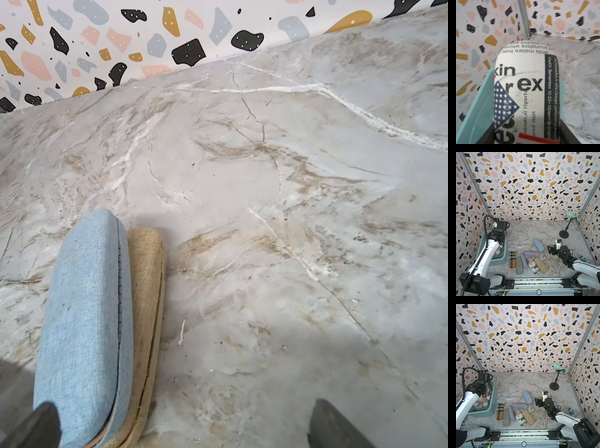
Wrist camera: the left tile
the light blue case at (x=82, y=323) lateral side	Left
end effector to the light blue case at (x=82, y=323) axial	0.073 m
